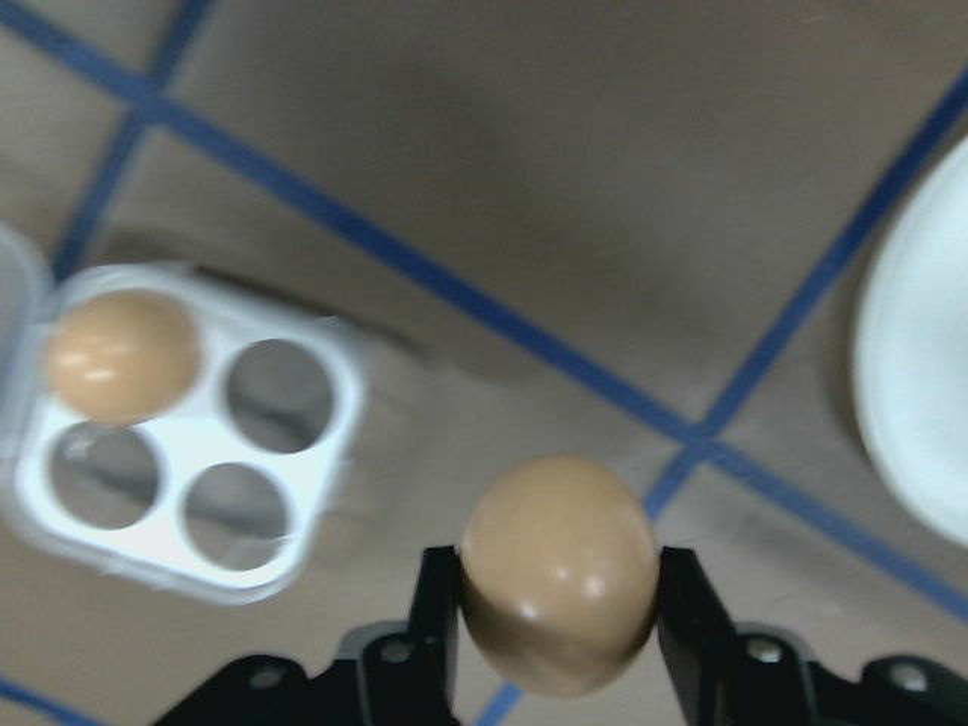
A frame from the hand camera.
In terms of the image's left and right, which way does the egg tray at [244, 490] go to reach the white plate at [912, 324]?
Right.
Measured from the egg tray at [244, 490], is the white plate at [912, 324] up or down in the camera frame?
Up.
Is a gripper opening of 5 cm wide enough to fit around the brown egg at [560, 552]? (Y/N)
Y.
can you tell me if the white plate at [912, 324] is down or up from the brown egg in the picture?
Up.
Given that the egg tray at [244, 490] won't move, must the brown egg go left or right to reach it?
Left.
